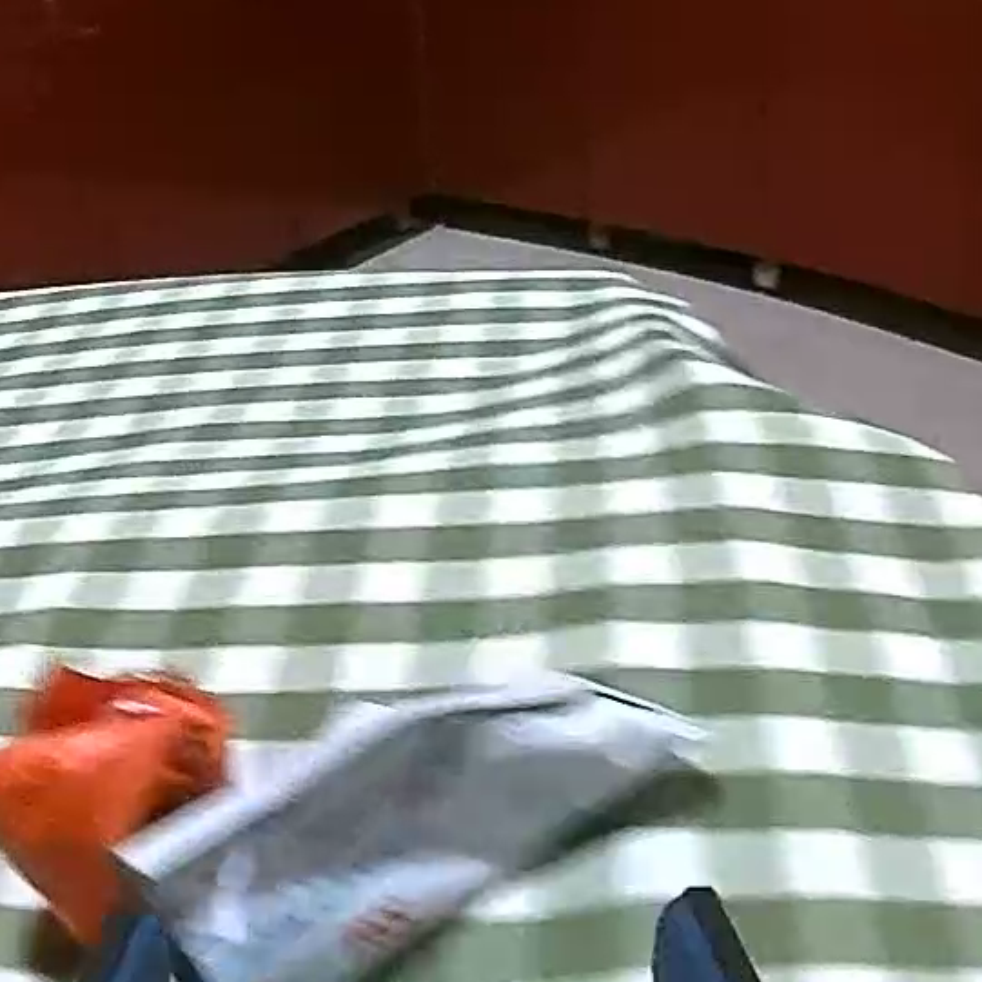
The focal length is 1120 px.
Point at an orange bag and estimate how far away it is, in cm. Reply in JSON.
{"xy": [104, 756], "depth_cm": 16.6}
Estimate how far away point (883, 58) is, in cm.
131.5
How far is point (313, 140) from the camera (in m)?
1.68
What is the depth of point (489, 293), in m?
0.42
